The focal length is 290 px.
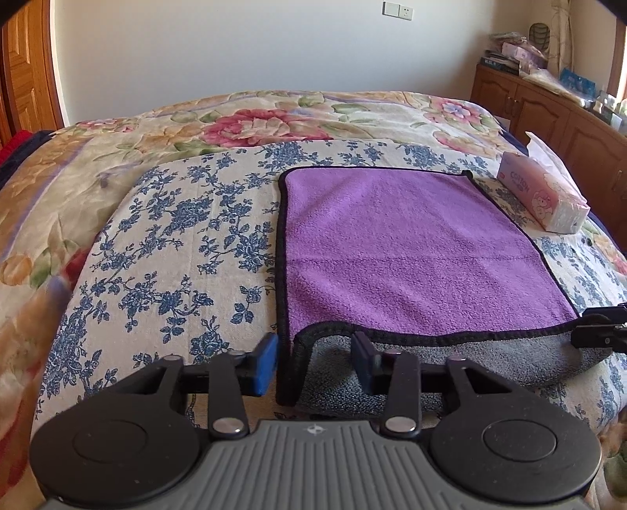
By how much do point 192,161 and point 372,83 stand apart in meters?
1.381

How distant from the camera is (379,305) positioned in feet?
0.669

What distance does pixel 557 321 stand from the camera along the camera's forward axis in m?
0.195

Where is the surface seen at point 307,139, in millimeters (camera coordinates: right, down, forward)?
(-16, -239, 490)

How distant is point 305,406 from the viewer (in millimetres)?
133

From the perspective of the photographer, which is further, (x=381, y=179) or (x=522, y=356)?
(x=381, y=179)

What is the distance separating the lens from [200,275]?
0.724 feet

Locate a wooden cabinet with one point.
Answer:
(549, 110)

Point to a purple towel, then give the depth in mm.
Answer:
(408,243), 253 mm

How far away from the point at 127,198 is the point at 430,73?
1.697 metres

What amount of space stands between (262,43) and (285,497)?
5.239 ft

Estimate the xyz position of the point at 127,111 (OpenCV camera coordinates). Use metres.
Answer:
(-1.036, -0.878, 1.171)

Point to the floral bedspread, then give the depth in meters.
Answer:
(176, 235), 0.257 meters

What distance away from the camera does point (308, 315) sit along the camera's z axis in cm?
19.3

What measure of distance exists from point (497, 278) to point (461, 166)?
28.7 cm

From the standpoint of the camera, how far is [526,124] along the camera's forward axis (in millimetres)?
1047

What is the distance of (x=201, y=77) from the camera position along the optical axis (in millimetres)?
1165

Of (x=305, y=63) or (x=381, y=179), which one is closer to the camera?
(x=381, y=179)

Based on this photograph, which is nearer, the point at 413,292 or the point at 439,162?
the point at 413,292

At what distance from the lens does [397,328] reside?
0.616ft
